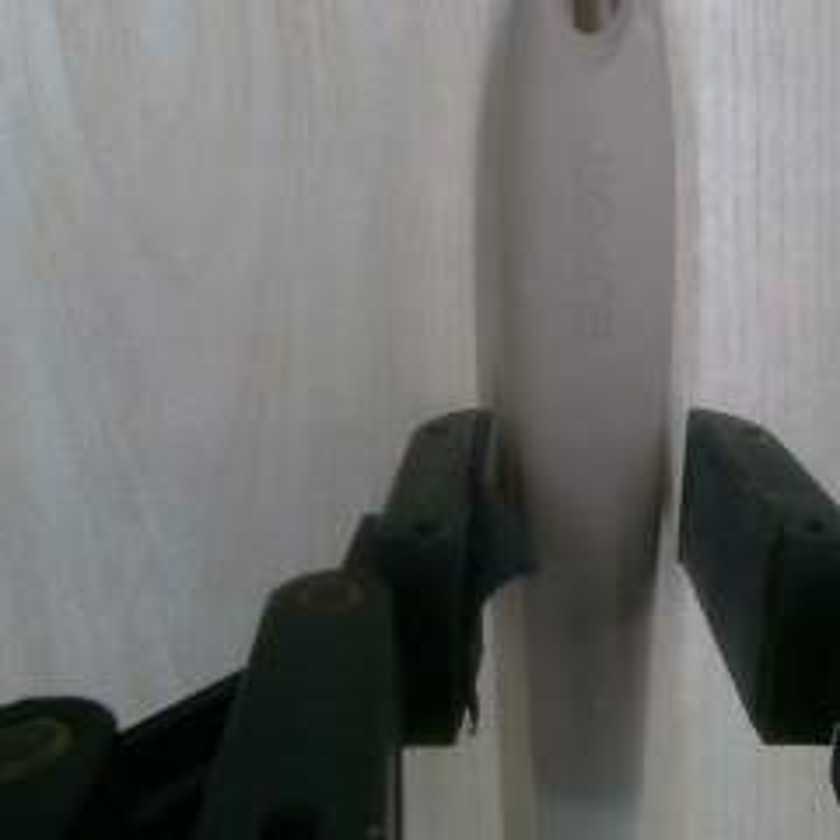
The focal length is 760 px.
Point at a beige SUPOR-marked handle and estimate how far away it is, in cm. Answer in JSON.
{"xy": [586, 117], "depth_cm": 8.1}
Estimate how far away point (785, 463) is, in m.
0.080
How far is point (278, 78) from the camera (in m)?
0.109
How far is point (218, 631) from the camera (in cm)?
12.2
